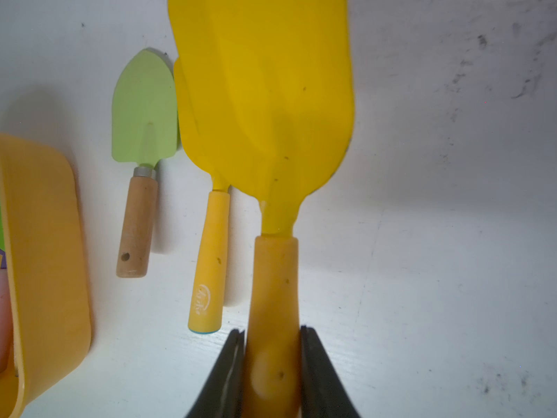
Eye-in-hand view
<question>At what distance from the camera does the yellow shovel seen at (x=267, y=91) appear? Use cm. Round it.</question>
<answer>9</answer>
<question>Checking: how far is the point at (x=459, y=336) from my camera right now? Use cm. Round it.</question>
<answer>17</answer>
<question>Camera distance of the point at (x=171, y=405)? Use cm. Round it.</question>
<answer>22</answer>
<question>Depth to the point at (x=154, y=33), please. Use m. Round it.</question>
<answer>0.21</answer>
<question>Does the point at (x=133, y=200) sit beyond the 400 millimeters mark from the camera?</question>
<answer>no</answer>
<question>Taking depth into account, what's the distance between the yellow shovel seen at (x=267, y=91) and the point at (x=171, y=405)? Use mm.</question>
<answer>273</answer>
